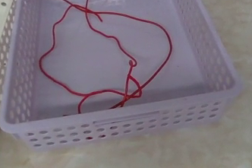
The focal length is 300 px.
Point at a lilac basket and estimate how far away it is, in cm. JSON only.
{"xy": [197, 40], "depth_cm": 42.5}
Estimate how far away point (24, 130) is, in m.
0.292
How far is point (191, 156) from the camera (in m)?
0.349
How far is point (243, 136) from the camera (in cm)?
36.4
